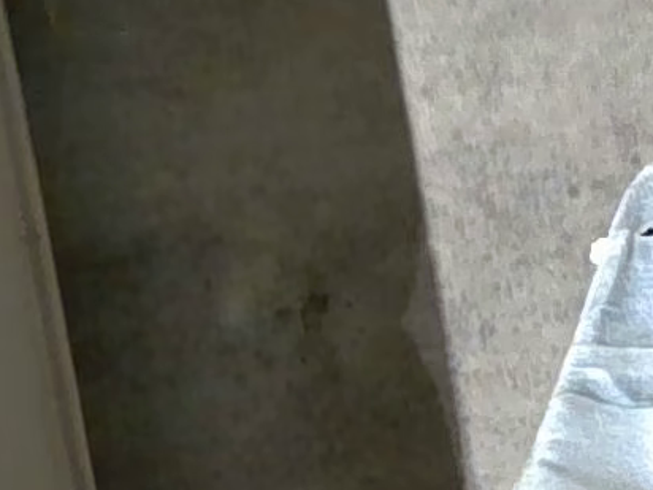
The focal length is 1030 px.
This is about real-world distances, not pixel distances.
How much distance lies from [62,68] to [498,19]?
24.7cm

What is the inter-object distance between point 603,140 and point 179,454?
298mm

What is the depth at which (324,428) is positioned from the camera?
1.959ft

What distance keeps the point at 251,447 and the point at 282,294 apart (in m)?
0.089

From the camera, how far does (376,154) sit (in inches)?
22.86

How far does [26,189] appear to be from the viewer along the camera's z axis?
0.460 m

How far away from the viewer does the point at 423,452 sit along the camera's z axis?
1.907 ft

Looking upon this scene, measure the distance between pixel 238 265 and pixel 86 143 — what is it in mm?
110

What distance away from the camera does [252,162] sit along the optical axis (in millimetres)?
601

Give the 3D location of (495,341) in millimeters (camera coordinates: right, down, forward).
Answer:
(94, 54, 566)

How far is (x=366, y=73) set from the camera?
580 mm

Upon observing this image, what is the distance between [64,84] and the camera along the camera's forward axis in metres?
0.631

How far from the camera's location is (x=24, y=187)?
45.7 cm

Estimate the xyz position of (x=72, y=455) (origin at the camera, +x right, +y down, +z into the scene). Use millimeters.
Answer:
(-98, 86, 458)

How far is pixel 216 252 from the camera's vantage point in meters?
0.610

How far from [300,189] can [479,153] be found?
10.2 centimetres

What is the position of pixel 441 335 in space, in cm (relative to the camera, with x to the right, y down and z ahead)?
(6.5, 5.1, 57.5)

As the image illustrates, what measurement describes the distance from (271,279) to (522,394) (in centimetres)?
15.4
